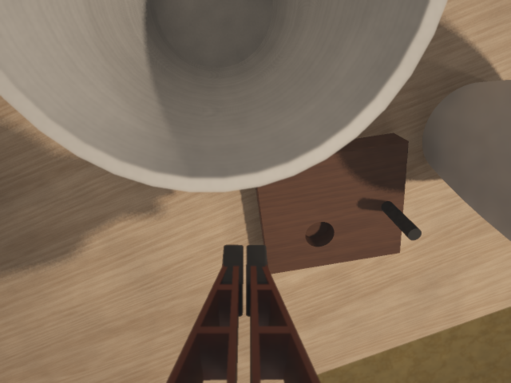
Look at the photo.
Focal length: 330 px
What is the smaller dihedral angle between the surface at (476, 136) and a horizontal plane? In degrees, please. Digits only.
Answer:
84
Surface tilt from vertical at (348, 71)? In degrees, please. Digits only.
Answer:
7
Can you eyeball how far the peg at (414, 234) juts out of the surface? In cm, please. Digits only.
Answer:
2.9
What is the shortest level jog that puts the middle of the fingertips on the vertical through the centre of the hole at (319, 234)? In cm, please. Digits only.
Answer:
5.2
